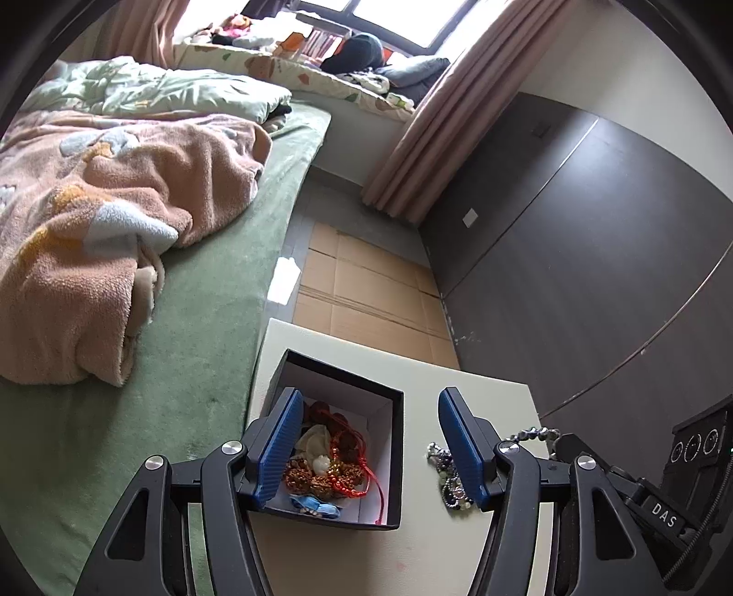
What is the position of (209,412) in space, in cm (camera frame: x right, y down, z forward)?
(-13.0, 7.7, 19.5)

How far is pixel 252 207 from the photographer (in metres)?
0.384

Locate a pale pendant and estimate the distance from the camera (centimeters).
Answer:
[320, 464], 18.9 centimeters

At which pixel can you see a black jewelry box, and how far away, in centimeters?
(394, 463), 19.3 centimeters

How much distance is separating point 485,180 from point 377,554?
1.546 m

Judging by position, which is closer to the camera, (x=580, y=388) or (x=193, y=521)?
(x=193, y=521)

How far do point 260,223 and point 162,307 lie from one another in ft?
0.688

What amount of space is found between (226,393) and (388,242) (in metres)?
1.380

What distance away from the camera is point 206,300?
0.254m

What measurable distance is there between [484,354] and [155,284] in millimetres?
1041

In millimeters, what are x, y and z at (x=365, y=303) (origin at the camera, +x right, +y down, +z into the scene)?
(-11, -58, 1087)

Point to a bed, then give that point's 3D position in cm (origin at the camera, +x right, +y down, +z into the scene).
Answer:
[196,349], at (-15.5, 2.7, 22.0)

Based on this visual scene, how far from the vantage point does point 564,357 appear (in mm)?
695

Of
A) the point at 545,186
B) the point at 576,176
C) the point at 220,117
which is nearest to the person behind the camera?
the point at 220,117

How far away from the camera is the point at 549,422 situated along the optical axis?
669 millimetres

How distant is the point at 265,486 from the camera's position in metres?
0.068

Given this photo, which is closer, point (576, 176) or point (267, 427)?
point (267, 427)

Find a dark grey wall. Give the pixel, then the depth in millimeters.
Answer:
(596, 229), 659 millimeters

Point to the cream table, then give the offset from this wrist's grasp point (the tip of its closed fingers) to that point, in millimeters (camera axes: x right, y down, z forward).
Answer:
[329,560], offset (-30, 154, 29)

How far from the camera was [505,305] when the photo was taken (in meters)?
0.979

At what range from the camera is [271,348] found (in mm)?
264

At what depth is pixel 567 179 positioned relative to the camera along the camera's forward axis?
2.573ft
